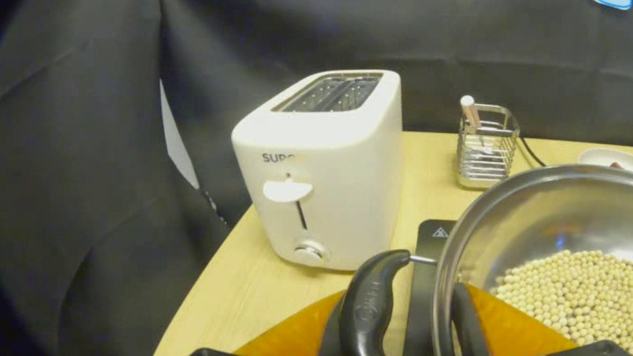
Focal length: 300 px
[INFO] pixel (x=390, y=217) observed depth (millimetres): 300
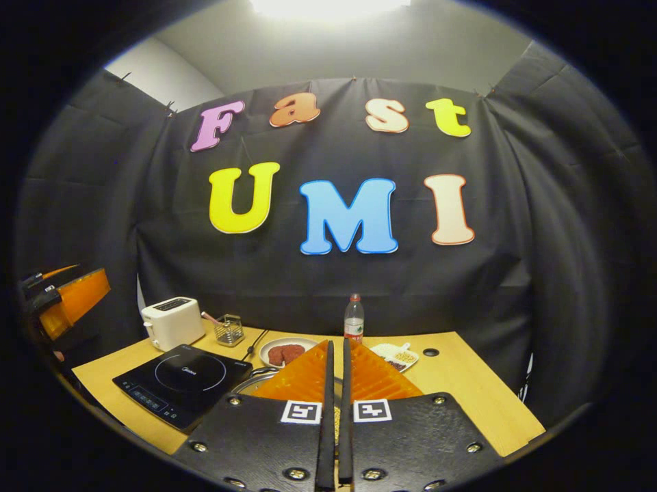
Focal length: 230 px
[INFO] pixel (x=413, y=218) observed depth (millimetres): 731
